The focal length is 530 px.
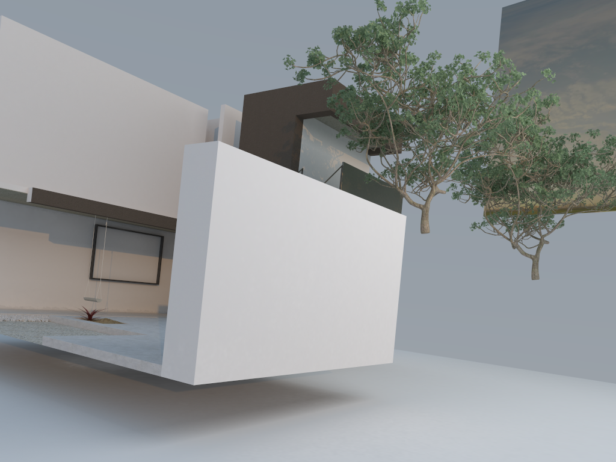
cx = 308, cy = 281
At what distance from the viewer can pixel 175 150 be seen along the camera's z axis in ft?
46.5

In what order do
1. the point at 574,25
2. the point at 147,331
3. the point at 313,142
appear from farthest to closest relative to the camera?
the point at 574,25 > the point at 313,142 > the point at 147,331

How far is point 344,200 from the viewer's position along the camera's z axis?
23.0ft

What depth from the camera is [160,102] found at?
13676 mm

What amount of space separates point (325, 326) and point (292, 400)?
5.46 feet

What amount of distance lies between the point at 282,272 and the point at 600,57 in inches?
750

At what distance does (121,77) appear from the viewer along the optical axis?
501 inches

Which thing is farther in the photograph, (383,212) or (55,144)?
(55,144)

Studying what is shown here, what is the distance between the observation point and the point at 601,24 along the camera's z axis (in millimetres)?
19461

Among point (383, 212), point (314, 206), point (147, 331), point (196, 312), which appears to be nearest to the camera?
point (196, 312)

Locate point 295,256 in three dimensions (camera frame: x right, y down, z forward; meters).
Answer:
(-0.14, -0.29, 6.23)

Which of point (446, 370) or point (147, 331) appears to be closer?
point (147, 331)

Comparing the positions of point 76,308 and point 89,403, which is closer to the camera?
point 89,403

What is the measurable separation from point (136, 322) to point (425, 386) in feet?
18.8

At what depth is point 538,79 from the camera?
2105 cm

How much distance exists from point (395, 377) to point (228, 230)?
7090 mm

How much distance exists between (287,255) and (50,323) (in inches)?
214

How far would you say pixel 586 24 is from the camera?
19.9 metres

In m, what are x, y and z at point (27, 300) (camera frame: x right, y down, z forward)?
(-5.95, 0.41, 11.28)

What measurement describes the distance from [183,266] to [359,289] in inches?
116

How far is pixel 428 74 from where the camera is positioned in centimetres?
889

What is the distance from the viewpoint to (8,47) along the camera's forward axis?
1063 cm

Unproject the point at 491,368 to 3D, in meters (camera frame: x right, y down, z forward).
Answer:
(5.15, 2.45, 14.93)
